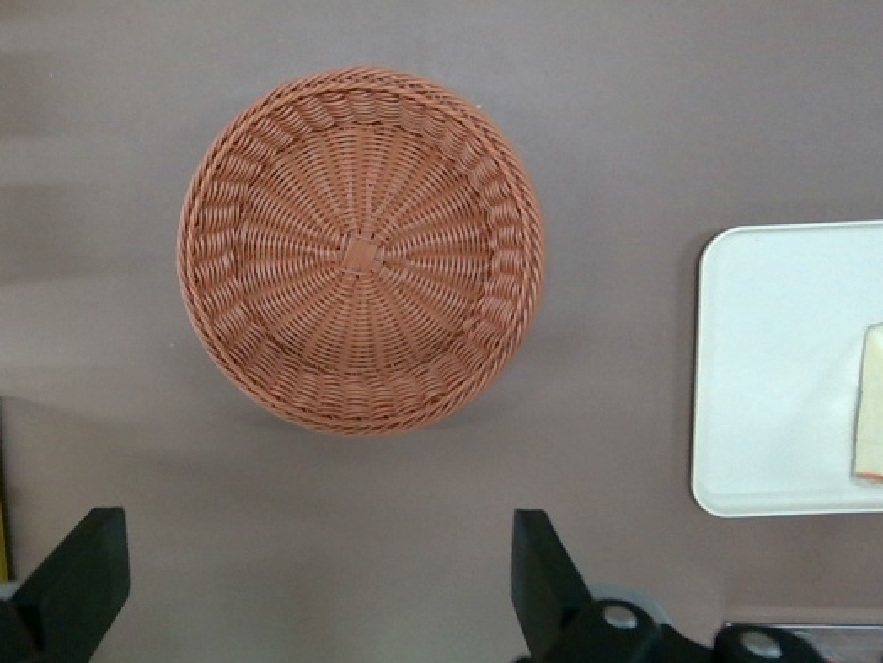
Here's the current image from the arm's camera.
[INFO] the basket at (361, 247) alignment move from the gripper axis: 0.4 cm to the right, 3.8 cm up
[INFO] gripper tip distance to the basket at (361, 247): 40.8 cm
